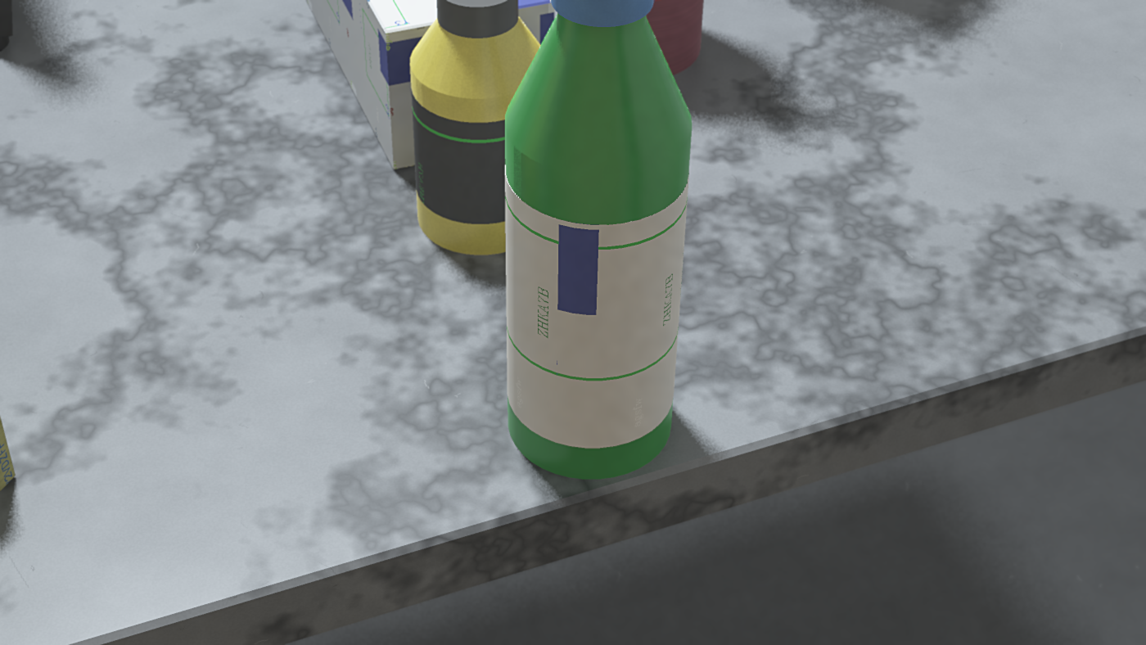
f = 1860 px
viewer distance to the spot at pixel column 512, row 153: 56 centimeters.
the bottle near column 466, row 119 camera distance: 68 centimeters.
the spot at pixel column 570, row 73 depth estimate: 54 centimeters.
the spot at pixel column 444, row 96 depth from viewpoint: 68 centimeters.
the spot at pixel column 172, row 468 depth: 63 centimeters.
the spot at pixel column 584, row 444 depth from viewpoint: 62 centimeters.
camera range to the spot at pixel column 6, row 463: 62 centimeters.
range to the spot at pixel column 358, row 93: 79 centimeters.
